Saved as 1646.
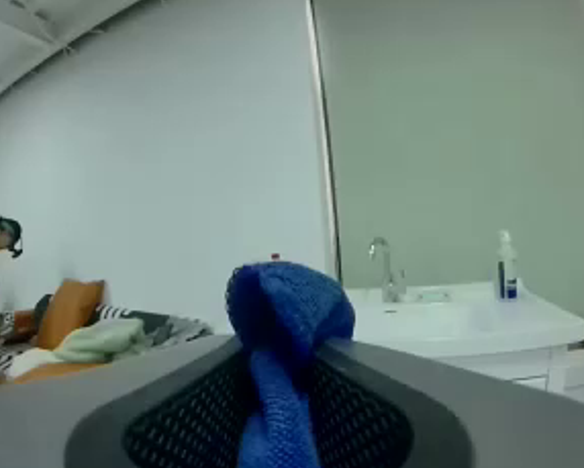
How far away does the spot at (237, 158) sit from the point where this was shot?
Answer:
1.5 m
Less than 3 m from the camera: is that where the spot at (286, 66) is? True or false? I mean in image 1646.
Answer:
True
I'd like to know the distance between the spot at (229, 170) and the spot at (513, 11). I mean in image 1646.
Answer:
1.7 m
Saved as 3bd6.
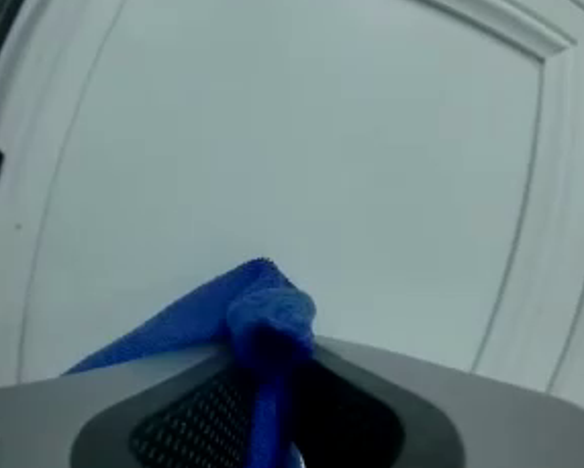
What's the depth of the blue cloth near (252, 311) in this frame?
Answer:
0.1 m
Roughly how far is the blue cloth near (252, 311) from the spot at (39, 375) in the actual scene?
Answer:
0.1 m
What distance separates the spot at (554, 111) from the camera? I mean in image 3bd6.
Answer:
0.1 m
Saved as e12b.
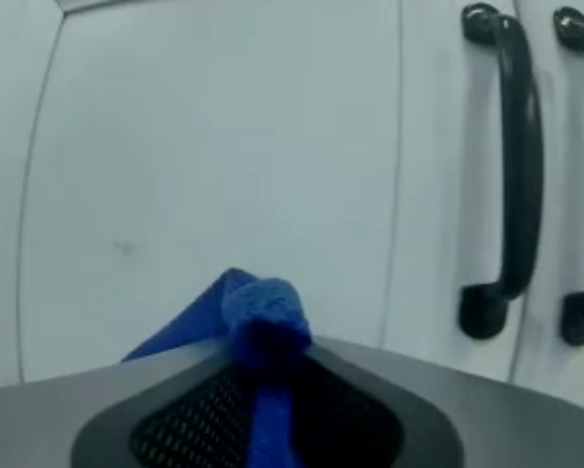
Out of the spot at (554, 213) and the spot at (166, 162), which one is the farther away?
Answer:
The spot at (166, 162)
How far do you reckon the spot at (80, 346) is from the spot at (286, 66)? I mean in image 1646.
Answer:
1.6 m
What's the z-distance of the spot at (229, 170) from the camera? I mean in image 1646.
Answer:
1.5 m
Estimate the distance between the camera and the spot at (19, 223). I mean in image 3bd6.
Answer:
0.1 m
